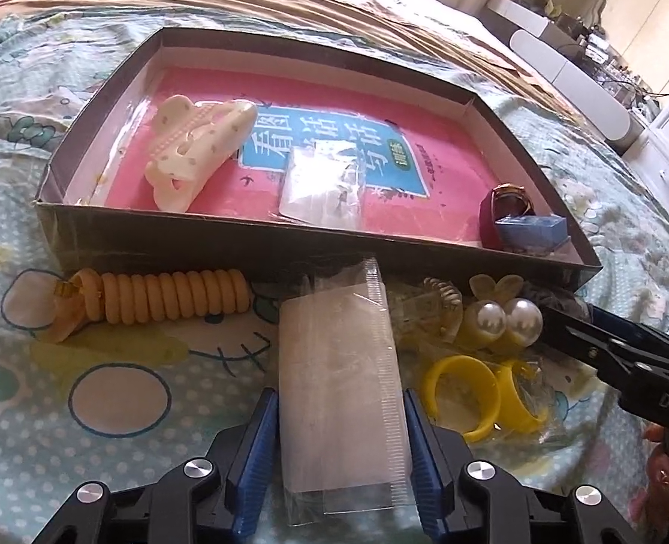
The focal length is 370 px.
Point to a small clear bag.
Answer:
[322,186]

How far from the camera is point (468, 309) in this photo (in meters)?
0.155

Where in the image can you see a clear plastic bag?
[340,385]

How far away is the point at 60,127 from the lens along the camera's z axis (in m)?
0.172

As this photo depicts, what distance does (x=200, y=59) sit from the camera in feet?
0.845

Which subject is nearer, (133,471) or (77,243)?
(133,471)

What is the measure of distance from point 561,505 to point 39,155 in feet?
0.902

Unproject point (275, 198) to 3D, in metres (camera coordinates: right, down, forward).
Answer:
(-0.030, -0.038, 0.186)

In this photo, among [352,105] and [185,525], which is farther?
[352,105]

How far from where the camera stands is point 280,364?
0.119m

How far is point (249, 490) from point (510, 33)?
8.806 feet

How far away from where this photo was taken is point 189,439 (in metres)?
0.103

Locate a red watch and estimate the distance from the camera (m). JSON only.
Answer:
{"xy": [509, 202], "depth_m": 0.225}

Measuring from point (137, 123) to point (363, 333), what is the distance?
0.195 meters

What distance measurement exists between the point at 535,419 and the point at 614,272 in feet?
0.778

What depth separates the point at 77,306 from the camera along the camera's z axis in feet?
0.346

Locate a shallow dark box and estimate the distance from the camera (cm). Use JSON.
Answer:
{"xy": [243, 240], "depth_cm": 12.8}

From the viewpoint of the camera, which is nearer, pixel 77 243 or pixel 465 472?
pixel 465 472

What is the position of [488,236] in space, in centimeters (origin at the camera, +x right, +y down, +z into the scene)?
(9.4, -2.3, 21.3)

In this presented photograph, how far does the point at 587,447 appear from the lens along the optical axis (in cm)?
14.5

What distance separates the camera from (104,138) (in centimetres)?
16.3

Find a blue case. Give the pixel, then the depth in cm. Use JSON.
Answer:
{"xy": [529, 229], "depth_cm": 19.2}

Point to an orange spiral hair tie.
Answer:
(157, 294)
